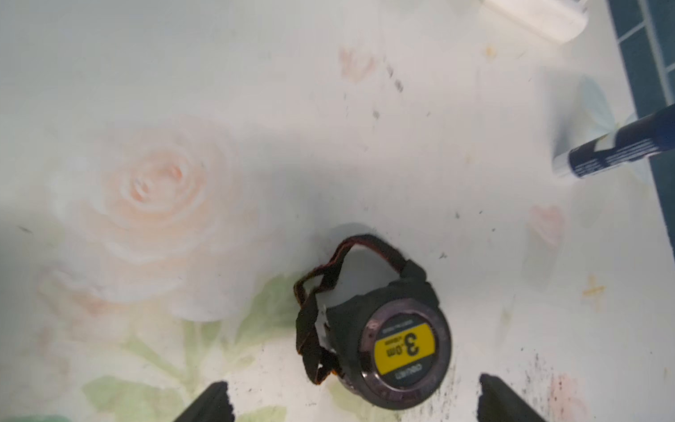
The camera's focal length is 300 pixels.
<question>How long would a straight line from point (269, 138) to point (639, 190) be? In inches, please. A rough figure will do.</question>
<answer>14 inches</answer>
<question>How long would a straight line from point (170, 87) to point (386, 305) be? In inches, please. A rough figure will do.</question>
<answer>7 inches</answer>
<question>How long would a straight line from point (366, 206) to point (558, 296) be? In inches, please. A rough figure will do.</question>
<answer>7 inches</answer>
<question>Please report the distance between the lens and point (639, 190). In inches, please. A rough figure will do.</question>
<answer>11 inches</answer>
<question>Work out how far point (366, 206) is from the camera's viewpoint. In inches, please. A rough figure will do.</question>
<answer>8 inches</answer>
<question>I'm checking: point (243, 371) further than 15 inches from the camera? Reply YES or NO.</question>
<answer>NO</answer>
